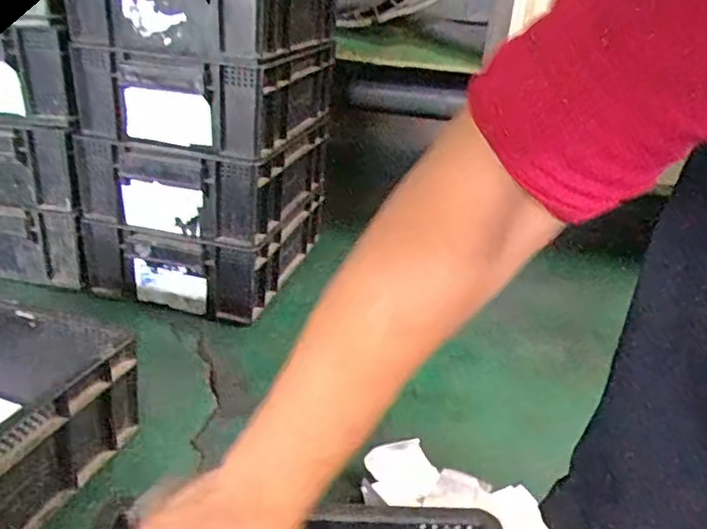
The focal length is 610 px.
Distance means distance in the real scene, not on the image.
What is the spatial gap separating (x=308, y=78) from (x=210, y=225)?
25.5cm

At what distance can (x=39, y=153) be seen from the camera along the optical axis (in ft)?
2.482

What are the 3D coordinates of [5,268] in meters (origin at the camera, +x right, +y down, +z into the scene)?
(-0.486, 0.006, 0.854)

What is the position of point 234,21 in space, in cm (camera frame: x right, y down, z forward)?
(-13.6, -27.7, 69.6)

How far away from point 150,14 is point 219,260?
29.5cm

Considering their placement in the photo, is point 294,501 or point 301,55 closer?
point 294,501

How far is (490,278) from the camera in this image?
11.09 inches

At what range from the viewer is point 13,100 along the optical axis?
75.6 cm

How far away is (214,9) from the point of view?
67.5 cm

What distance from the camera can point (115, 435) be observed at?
56.7 cm

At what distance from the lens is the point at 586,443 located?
16.31 inches

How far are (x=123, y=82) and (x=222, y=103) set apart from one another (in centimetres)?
11.6

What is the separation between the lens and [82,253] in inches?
31.55

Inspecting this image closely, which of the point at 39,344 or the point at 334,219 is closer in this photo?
the point at 39,344

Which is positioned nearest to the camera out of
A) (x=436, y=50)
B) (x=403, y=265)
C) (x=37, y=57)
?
(x=403, y=265)

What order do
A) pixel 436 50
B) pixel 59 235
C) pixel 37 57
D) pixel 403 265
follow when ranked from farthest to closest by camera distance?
1. pixel 436 50
2. pixel 59 235
3. pixel 37 57
4. pixel 403 265

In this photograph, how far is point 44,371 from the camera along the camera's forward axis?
1.952ft

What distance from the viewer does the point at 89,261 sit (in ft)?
2.644

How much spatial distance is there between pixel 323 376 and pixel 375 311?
0.142ft

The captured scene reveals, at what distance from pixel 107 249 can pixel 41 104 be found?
0.196 m

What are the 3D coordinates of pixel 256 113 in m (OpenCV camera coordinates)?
(-0.119, -0.186, 0.753)

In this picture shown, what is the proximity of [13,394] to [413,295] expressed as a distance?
51.2 centimetres
